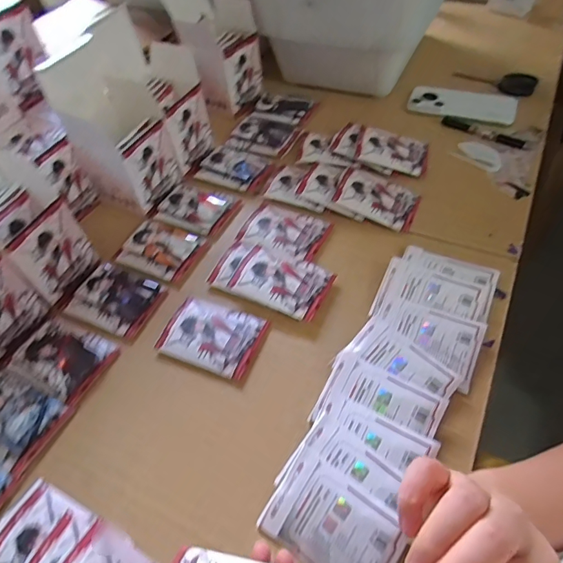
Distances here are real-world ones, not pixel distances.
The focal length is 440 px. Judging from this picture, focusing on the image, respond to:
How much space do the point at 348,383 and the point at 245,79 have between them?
0.537 meters

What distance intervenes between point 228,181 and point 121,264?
18.9 centimetres

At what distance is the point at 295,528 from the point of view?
348 millimetres

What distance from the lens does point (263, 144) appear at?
26.05 inches

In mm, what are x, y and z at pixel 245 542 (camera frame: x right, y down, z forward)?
(-29, 209, 352)

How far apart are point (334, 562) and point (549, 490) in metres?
0.165

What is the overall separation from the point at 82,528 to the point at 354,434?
23.9 cm

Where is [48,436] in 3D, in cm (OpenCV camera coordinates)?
(-22.2, 14.8, 41.9)

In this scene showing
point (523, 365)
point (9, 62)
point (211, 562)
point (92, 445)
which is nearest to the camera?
point (211, 562)

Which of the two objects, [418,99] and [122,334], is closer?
[122,334]

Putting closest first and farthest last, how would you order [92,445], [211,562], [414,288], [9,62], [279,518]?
1. [211,562]
2. [279,518]
3. [92,445]
4. [414,288]
5. [9,62]

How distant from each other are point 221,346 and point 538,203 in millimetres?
1098

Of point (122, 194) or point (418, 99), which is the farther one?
point (418, 99)

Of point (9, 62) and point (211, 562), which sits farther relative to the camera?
point (9, 62)

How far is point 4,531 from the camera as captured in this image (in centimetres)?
36.1

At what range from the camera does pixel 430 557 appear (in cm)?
19.5

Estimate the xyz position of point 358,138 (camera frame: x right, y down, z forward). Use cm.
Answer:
(11.1, -20.7, 63.4)

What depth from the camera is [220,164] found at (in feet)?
2.073

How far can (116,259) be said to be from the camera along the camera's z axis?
0.550 m

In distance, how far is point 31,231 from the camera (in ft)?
1.490

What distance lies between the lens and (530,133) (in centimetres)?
66.4

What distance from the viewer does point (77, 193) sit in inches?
23.26

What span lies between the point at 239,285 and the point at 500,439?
1.281m
